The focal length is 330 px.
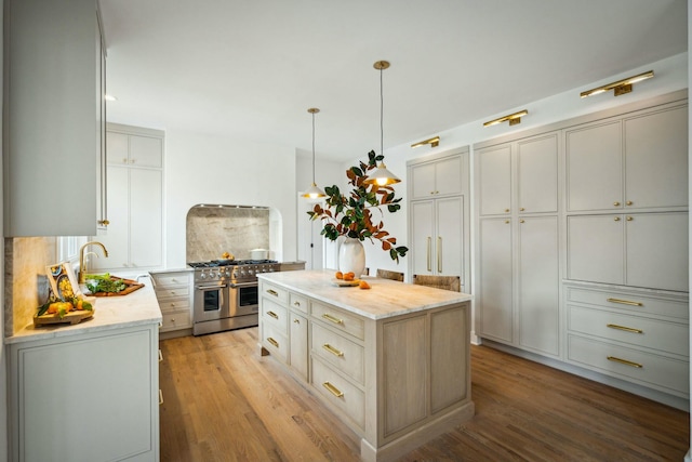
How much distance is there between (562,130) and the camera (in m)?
3.24

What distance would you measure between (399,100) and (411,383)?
272cm

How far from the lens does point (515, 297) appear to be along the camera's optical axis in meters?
3.62

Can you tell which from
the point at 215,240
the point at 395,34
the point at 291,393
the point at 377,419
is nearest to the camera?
the point at 377,419

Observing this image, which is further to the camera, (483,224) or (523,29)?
(483,224)

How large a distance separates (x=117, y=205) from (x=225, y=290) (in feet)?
5.65

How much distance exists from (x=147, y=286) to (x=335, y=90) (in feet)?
8.52

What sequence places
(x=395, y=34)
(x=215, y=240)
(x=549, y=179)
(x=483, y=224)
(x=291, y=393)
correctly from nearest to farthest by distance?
(x=395, y=34) < (x=291, y=393) < (x=549, y=179) < (x=483, y=224) < (x=215, y=240)

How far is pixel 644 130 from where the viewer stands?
2729 millimetres

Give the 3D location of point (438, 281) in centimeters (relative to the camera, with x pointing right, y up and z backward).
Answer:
(92, -50, -325)

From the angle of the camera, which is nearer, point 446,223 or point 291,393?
point 291,393

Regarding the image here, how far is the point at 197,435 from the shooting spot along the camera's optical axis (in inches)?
88.3

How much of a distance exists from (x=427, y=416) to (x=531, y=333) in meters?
1.93

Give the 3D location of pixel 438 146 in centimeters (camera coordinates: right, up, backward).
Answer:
(130, 118, -459)

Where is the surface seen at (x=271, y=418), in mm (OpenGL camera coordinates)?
(-553, -1398, -2445)

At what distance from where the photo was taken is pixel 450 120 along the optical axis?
4086mm

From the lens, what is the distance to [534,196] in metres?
3.47

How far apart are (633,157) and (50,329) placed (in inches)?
167

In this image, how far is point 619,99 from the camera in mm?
2920

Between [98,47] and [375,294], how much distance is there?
2.32 metres

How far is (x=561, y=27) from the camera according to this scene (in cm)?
221

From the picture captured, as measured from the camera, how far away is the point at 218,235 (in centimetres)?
518

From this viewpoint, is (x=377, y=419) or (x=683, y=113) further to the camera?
(x=683, y=113)
